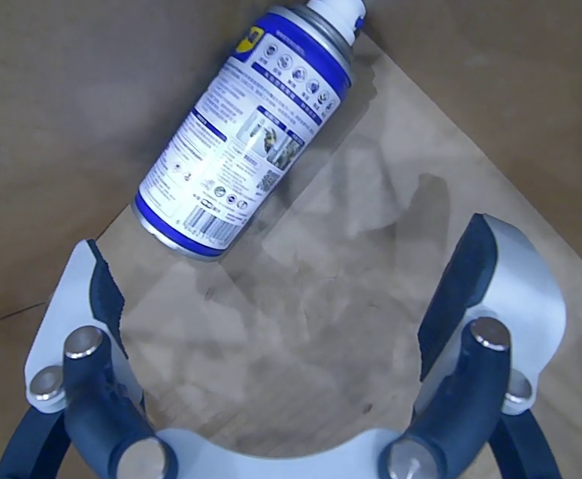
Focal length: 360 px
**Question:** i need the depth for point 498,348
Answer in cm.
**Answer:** 6.9

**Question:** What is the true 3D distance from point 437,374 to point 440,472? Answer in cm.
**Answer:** 1.9

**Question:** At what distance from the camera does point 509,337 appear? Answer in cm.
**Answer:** 7.0

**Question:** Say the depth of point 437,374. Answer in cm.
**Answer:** 7.6

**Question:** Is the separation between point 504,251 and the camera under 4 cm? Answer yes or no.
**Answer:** No

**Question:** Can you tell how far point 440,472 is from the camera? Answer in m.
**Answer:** 0.061

